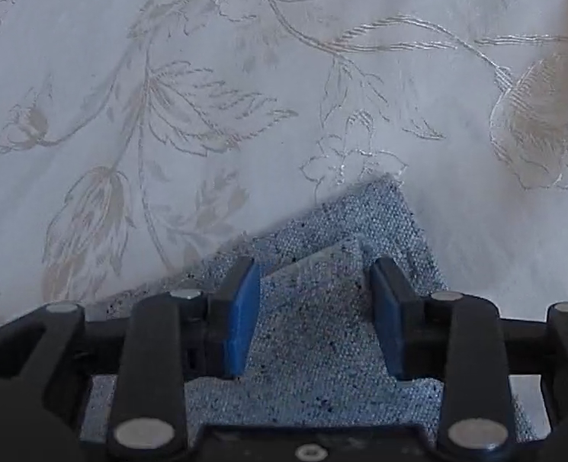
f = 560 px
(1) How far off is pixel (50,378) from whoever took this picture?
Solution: ~71 mm
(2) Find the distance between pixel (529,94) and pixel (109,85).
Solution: ~181 mm
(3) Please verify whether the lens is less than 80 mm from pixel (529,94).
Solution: no
